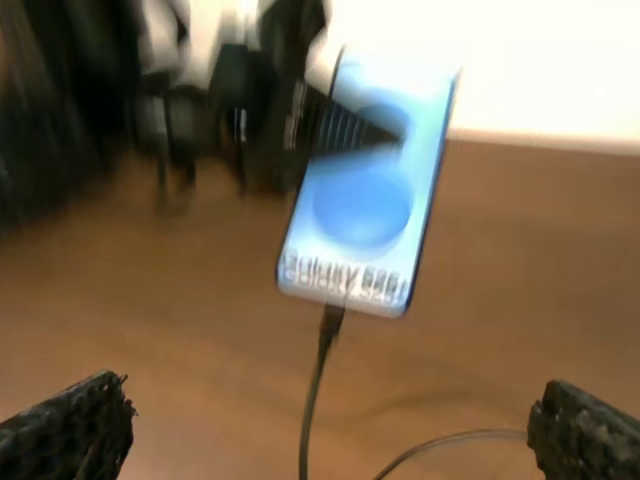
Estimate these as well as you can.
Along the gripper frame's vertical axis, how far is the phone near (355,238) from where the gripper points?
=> 23 mm down.
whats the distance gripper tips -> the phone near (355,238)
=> Approx. 138 mm.
